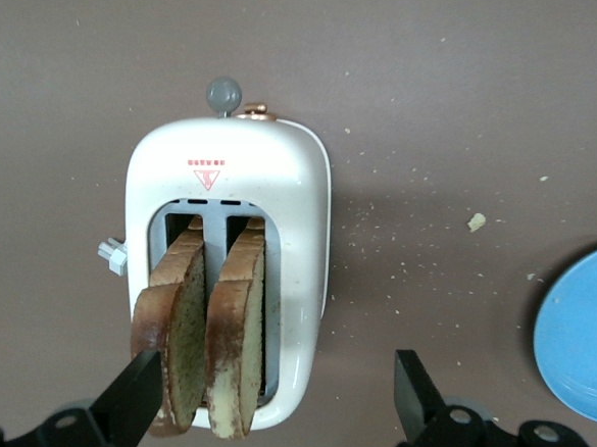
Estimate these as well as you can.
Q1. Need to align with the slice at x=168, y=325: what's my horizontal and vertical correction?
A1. left 2.3 in and up 0.0 in

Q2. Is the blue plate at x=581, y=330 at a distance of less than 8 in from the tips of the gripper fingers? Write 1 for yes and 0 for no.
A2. 0

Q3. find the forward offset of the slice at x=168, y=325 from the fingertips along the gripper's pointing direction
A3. 1.4 in

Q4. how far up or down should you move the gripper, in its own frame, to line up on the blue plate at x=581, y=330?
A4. down 3.2 in

